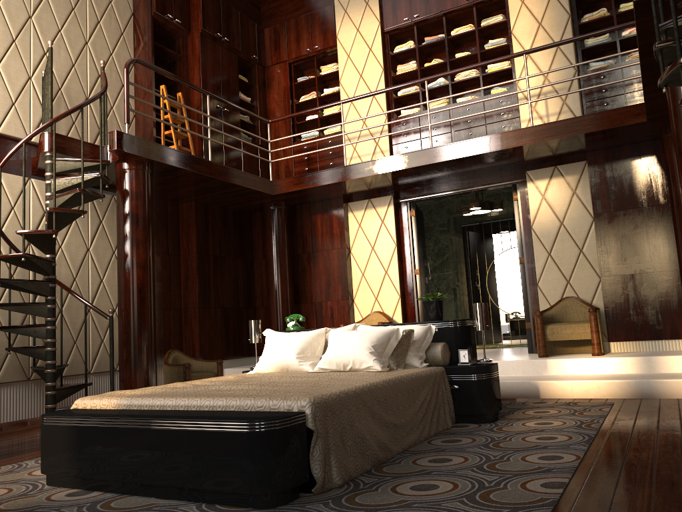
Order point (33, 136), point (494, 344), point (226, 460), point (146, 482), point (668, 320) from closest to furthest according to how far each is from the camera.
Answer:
point (226, 460) < point (146, 482) < point (33, 136) < point (668, 320) < point (494, 344)

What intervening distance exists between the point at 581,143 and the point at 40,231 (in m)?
4.61

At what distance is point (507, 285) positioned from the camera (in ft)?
26.2

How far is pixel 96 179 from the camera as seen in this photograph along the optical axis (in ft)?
15.7

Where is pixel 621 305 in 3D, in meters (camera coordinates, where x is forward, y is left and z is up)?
(5.48, -2.60, -0.46)

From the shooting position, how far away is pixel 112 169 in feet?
17.5

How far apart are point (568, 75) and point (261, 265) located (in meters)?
4.13

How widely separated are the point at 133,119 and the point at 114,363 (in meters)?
2.59

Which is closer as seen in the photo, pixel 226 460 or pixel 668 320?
pixel 226 460

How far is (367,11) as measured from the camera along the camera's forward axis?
716cm

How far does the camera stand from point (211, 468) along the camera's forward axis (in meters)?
2.25

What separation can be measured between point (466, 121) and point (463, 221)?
2.12 meters

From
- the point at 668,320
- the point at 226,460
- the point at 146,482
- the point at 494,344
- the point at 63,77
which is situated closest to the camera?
the point at 226,460

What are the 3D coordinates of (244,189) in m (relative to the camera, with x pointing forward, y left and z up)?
(6.38, 1.05, 0.72)

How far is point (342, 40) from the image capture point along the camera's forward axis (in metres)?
7.30

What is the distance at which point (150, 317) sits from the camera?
504 centimetres

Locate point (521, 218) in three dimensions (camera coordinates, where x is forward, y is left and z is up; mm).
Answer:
(6226, -1906, 397)

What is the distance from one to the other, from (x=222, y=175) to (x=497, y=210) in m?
3.37

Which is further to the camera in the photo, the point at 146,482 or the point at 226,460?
the point at 146,482

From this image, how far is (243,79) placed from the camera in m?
7.61

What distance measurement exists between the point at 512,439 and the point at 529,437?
0.33 feet

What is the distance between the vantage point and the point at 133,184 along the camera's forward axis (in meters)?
5.10
